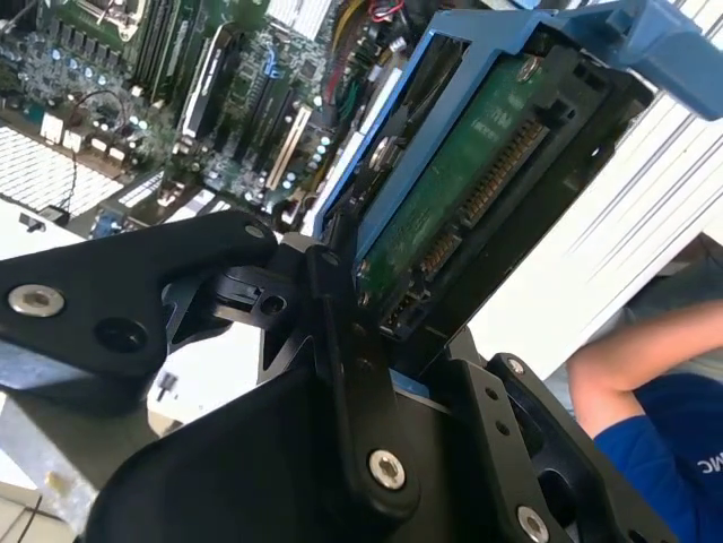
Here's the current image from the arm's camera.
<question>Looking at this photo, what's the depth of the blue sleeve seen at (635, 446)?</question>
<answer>About 68.8 centimetres</answer>
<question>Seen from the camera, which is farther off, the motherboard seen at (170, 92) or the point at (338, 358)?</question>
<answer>The motherboard seen at (170, 92)</answer>
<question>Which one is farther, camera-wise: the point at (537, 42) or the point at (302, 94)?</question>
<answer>The point at (302, 94)</answer>
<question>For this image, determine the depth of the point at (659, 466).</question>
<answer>About 66.5 centimetres</answer>
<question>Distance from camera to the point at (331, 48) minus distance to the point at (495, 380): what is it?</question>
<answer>About 21.9 centimetres</answer>
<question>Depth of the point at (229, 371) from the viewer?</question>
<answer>About 62.1 centimetres</answer>
